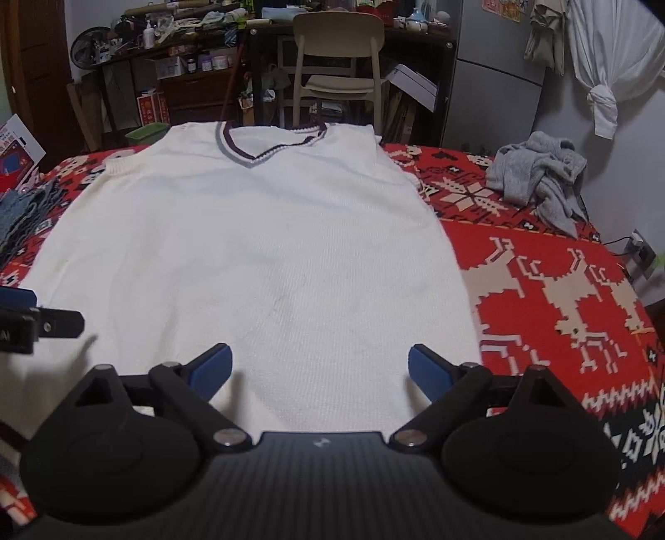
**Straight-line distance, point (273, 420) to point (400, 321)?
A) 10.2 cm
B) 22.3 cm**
A)

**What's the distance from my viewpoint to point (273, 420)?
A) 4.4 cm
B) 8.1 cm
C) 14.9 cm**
C)

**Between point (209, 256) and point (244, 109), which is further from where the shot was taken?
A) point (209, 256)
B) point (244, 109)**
B)

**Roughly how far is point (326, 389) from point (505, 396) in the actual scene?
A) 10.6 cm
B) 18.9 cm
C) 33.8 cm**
A)

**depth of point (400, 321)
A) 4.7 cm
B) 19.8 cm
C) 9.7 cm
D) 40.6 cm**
B)

